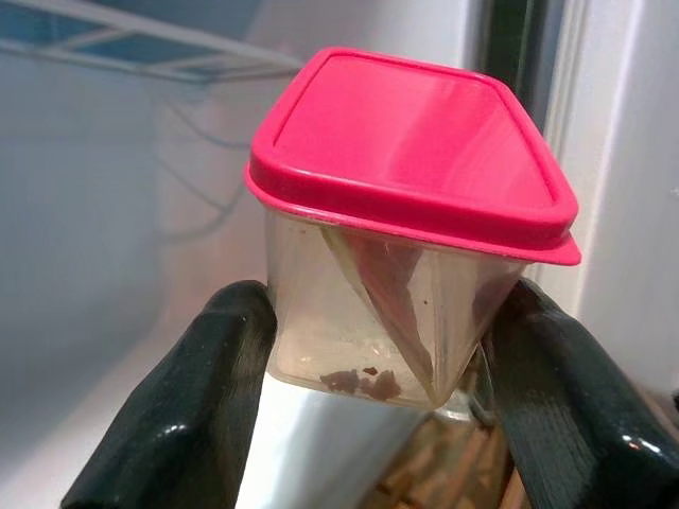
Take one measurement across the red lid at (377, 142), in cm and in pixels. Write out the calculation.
Real span ≈ 5.9 cm
Endpoints: (265, 120), (564, 180)
Span in the image = √((564 − 265)² + (180 − 120)²) = 305 px
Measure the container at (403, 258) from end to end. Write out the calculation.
Real span ≈ 10.0 cm
Endpoints: (377, 400), (440, 67)
Span in the image = √((440 − 377)² + (400 − 67)²) = 339 px
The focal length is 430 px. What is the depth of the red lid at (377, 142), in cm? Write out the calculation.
Distance = focal length × real span / span in the image = 430 × 5.9 / 305 = 8.3 cm
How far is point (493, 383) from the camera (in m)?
0.10
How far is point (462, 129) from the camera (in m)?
0.10
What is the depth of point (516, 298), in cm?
9.0
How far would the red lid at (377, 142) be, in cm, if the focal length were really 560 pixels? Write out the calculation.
Distance = focal length × real span / span in the image = 560 × 5.9 / 305 = 10.8 cm
